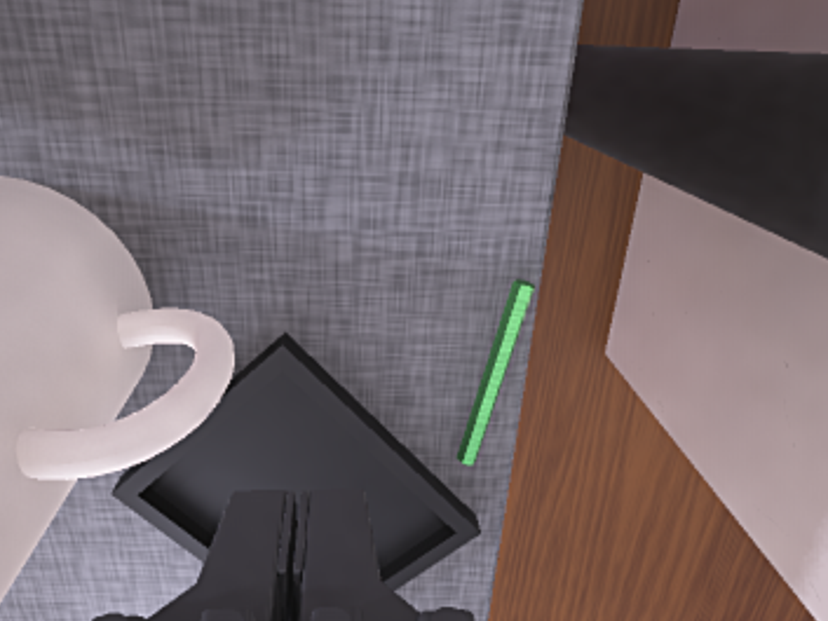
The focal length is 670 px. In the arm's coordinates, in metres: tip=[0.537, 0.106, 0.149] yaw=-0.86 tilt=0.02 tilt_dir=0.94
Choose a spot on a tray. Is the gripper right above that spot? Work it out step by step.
Tray: at (299, 448)
Going straight down, the gripper lands at: (325, 311)
Error right in the image ~ -0.011 m
Error up in the image ~ -0.053 m
Image right, in the arm's axes = (cos(yaw), sin(yaw)) = (cos(-0.86), sin(-0.86)) = (0.652, -0.758)
Image up, in the arm's axes = (-sin(yaw), cos(yaw)) = (0.758, 0.652)
Move = error right * image right + error up * image up = -0.011 * (0.652, -0.758) + (-0.053) * (0.758, 0.652) = (-0.047, -0.026) m
New position = tip + move = (0.537, 0.106) + (-0.047, -0.026) = (0.490, 0.080) m
Distance to move = sqrt((-0.047)**2 + (-0.026)**2) = 0.054 m
Lined up (within 0.02 m)? 0.054 >= 0.02, so no
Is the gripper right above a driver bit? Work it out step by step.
Driver bit: at (496, 369)
Going straight down, the gripper lands at: (325, 311)
Error right in the image ~ 0.057 m
Error up in the image ~ -0.019 m
Image right, in the arm's axes = (cos(yaw), sin(yaw)) = (cos(-0.86), sin(-0.86)) = (0.652, -0.758)
Image up, in the arm's axes = (-sin(yaw), cos(yaw)) = (0.758, 0.652)
Move = error right * image right + error up * image up = 0.057 * (0.652, -0.758) + (-0.019) * (0.758, 0.652) = (0.023, -0.056) m
New position = tip + move = (0.537, 0.106) + (0.023, -0.056) = (0.560, 0.050) m
Distance to move = sqrt(0.023**2 + (-0.056)**2) = 0.061 m
Lined up (within 0.02 m)? 0.061 >= 0.02, so no
